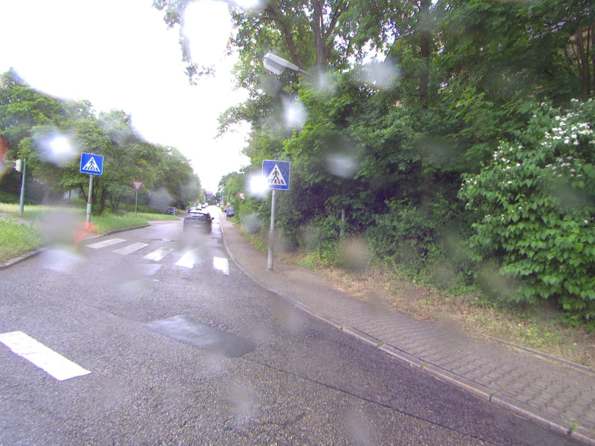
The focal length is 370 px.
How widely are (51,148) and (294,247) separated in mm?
12839

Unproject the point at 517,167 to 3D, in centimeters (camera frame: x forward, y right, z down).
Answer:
(585, 358, -88)

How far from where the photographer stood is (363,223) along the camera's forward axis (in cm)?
1083

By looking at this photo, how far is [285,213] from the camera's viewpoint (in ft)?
48.6

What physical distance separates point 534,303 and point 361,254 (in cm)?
517

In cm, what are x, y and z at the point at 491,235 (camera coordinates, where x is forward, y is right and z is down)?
(624, 339, 20)

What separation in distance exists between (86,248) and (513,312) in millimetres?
11584

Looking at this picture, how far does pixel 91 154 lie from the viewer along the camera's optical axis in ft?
67.5

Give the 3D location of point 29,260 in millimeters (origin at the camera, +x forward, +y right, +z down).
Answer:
(8538, -6017, 817)

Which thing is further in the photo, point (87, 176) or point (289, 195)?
point (87, 176)

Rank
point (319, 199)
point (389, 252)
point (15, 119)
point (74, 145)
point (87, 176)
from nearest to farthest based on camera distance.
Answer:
point (389, 252) < point (319, 199) < point (74, 145) < point (87, 176) < point (15, 119)

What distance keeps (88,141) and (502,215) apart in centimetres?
1830

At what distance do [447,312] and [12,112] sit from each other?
44.8 m

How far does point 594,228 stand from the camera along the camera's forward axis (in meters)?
5.17

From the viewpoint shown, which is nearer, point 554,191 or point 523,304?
point 554,191

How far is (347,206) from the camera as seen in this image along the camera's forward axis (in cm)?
1066

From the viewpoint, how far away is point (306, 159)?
960 cm

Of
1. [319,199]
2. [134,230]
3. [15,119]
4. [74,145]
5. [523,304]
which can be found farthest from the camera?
[15,119]

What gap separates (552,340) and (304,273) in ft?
21.1

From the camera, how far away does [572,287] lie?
534 centimetres

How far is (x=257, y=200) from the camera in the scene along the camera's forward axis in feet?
62.0

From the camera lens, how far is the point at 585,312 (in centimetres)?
551

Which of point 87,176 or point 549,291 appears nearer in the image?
point 549,291
